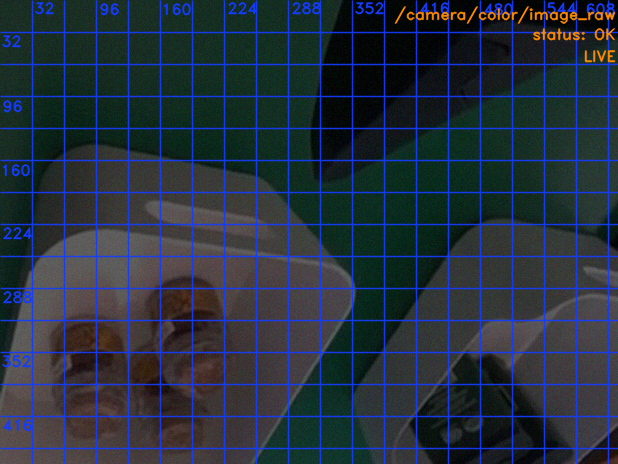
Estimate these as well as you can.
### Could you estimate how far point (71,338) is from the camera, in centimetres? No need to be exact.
31 centimeters.

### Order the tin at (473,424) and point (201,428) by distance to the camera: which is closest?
Point (201,428).

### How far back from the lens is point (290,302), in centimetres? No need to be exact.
32 centimeters.

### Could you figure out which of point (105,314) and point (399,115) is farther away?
Point (105,314).

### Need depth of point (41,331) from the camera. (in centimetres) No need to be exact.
33 centimeters.

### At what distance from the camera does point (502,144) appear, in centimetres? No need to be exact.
37 centimeters.

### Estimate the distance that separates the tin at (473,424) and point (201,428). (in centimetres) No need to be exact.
18 centimeters.

